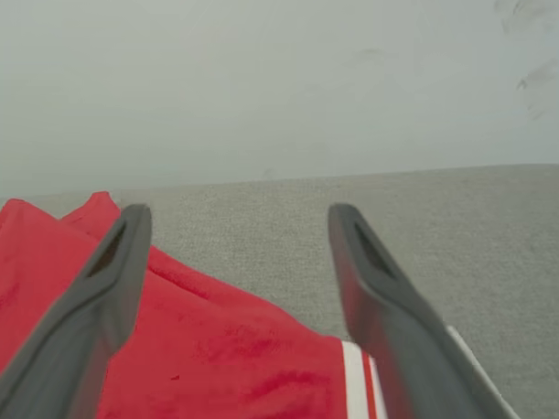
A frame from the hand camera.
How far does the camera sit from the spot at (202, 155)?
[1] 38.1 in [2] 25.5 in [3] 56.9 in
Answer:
2
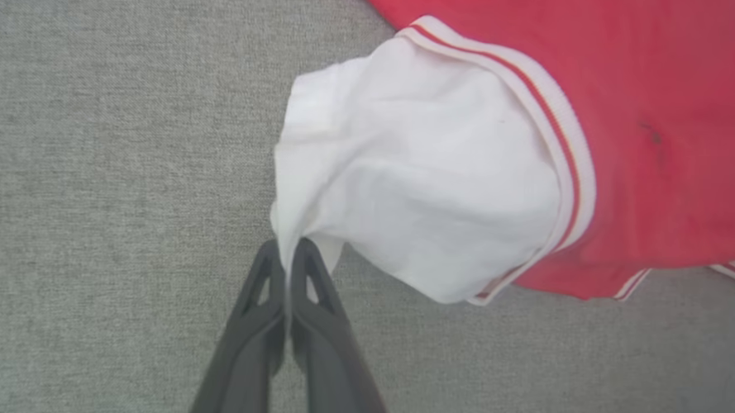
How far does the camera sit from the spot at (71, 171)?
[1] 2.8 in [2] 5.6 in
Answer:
2
